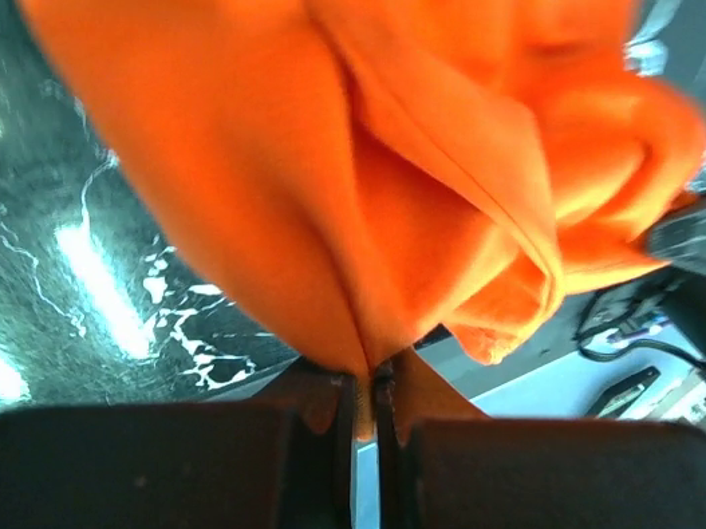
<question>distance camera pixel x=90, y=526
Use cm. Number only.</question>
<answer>3.1</answer>
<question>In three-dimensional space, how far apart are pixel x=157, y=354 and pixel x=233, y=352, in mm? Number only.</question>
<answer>36</answer>
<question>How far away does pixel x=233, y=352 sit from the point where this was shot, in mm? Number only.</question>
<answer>254</answer>
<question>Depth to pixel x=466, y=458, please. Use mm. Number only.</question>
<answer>34</answer>
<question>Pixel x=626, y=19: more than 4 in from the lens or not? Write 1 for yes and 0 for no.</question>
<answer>1</answer>
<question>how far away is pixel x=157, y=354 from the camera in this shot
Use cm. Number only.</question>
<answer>23.1</answer>
